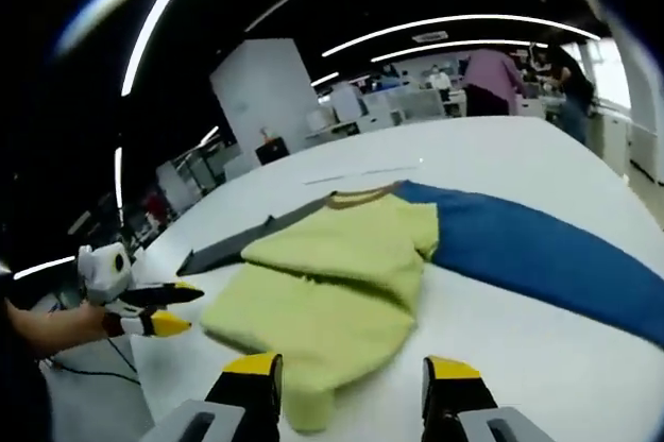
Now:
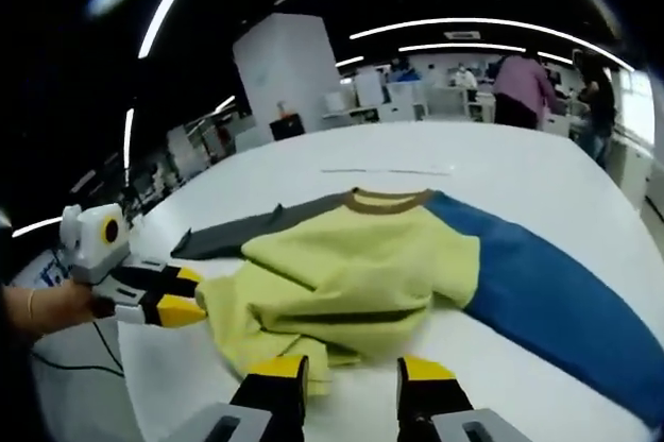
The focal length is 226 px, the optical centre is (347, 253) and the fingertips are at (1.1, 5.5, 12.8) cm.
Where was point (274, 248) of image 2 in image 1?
[269, 248]
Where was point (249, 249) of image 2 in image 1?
[247, 252]
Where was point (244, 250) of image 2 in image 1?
[243, 254]
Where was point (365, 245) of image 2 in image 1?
[347, 232]
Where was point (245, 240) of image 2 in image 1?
[243, 247]
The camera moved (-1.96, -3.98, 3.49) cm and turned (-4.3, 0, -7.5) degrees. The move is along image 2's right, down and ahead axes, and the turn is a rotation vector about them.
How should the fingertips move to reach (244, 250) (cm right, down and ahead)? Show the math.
Same point in image 1: (243, 254)
Lens distortion: small
Corrected for the turn = (243, 254) rotated by (4.3, 0, 7.5) degrees = (244, 223)
Parallax in y = 223 − 250 = -27 px
Pixels from centre = 223 − 253 = -30 px
Depth = (focal length × move down − pixels from centre × move ahead) / parallax = (226 × (-3.98) − (-30) × 3.49) / (-27) = (-899.48 − (-104.7)) / (-27) = -794.78 / (-27) = 29.4 cm
Right of the camera ≈ -14.4 cm
Down from the camera ≈ -0.5 cm
Offset = (right, down, depth) − fingertips = (-14.4, -0.5, 29.4) − (1.1, 5.5, 12.8) = (-15.5, -6.0, 16.6) cm
Between the fingers? no
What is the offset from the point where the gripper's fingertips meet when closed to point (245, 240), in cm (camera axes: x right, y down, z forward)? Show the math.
Same point in image 1: (243, 247)
Lens distortion: small
Corrected for the turn = (243, 247) rotated by (4.3, 0, 7.5) degrees = (245, 216)
Parallax in y = 216 − 240 = -24 px
Pixels from centre = 216 − 253 = -37 px
Depth = (focal length × move down − pixels from centre × move ahead) / parallax = (226 × (-3.98) − (-37) × 3.49) / (-24) = (-899.48 − (-129.13)) / (-24) = -770.35 / (-24) = 32.1 cm
Right of the camera ≈ -15.6 cm
Down from the camera ≈ -2.0 cm
Offset = (right, down, depth) − fingertips = (-15.6, -2.0, 32.1) − (1.1, 5.5, 12.8) = (-16.7, -7.5, 19.3) cm
Between the fingers? no
